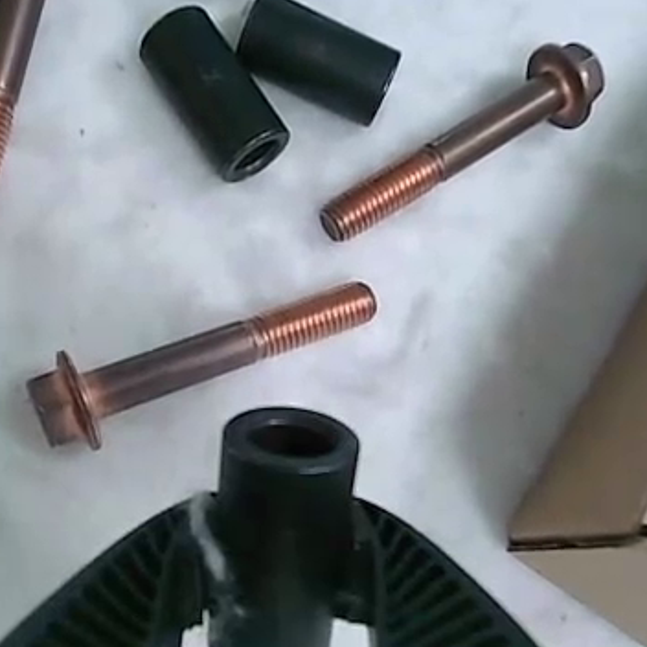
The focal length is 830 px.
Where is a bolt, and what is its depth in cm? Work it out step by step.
Position in the image: (567, 79)
Edges: (359, 234), (596, 59)
Apparent size = sqrt((596 - 359)**2 + (234 - 59)**2) = 295 px
Real size ~ 6.8 cm
Depth = focal length * real size / apparent size = 830 * 6.8 / 295 = 19.1 cm
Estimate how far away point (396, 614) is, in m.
0.104
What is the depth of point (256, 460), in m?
0.112
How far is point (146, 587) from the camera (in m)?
0.109
